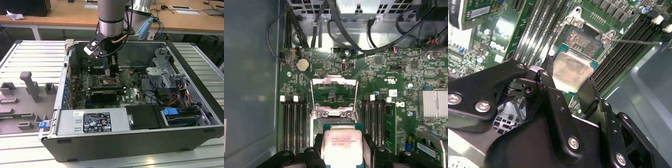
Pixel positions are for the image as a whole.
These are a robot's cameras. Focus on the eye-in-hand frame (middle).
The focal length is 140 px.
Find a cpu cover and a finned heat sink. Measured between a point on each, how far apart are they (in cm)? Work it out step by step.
Cpu cover: pixel (334, 79), depth ≈ 22.5 cm
Finned heat sink: pixel (434, 103), depth ≈ 21.0 cm
Difference across the image ≈ 15.6 cm
Depth difference = 22.5 − 21.0 = 1.5 cm
Distance = √(difference across the image² + depth difference²) = √(15.6² + 1.5²) = 15.7 cm
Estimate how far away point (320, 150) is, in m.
0.117
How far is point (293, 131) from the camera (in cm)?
21.8
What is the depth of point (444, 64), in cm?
22.4
